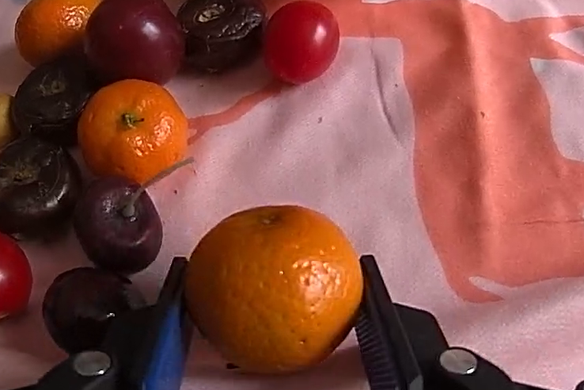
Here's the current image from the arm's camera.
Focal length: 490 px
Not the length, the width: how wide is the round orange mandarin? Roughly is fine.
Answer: About 4cm
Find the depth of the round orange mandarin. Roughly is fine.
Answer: About 10cm
